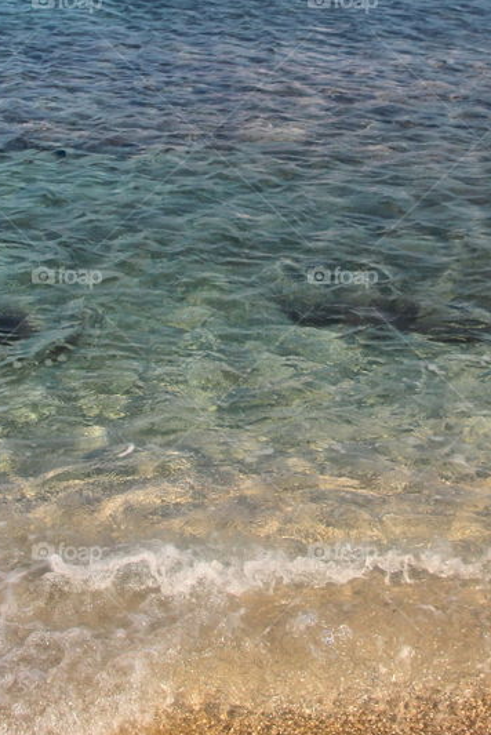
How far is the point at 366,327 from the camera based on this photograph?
9557mm

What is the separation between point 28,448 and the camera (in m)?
7.77

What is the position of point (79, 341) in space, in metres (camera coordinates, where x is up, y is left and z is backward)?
(0.24, 1.40, -9.29)

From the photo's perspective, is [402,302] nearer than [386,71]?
Yes

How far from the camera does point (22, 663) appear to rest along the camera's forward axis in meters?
5.78

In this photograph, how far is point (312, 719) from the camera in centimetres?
550

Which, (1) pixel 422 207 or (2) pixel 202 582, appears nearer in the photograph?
(2) pixel 202 582

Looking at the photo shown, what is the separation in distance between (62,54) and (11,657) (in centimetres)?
1596

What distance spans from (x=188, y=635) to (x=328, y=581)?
0.90 meters

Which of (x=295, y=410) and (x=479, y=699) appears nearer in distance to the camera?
(x=479, y=699)

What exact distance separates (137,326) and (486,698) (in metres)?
4.87

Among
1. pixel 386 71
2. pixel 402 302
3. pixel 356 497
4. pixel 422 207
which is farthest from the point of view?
pixel 386 71

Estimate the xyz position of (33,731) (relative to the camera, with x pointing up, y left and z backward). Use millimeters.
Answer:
(-1655, 980, -5394)

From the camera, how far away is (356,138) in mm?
14512

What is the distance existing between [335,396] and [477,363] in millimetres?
1328

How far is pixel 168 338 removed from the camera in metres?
9.35

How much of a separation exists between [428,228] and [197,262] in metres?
2.57

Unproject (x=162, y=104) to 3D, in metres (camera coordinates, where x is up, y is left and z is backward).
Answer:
(4.00, 1.27, -16.29)

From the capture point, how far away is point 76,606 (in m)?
6.21

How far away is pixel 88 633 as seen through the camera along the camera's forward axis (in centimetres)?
600

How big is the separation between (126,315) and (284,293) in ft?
4.89

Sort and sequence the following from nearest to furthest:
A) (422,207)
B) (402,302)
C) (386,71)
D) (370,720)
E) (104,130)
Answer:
(370,720) < (402,302) < (422,207) < (104,130) < (386,71)

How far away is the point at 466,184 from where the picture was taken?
41.8 ft
